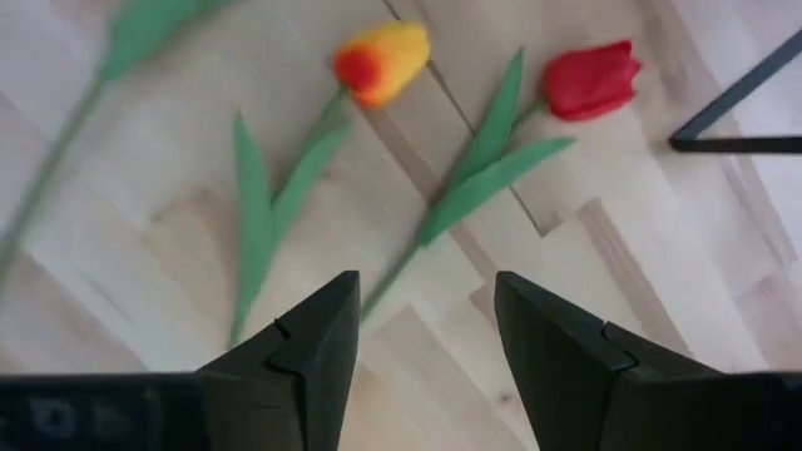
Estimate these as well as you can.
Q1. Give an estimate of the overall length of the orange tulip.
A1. around 48 mm

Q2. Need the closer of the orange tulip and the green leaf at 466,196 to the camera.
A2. the orange tulip

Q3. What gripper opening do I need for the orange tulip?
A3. around 32 mm

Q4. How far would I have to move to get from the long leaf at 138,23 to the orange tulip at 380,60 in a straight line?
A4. around 113 mm

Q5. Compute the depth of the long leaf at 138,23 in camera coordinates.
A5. around 186 mm

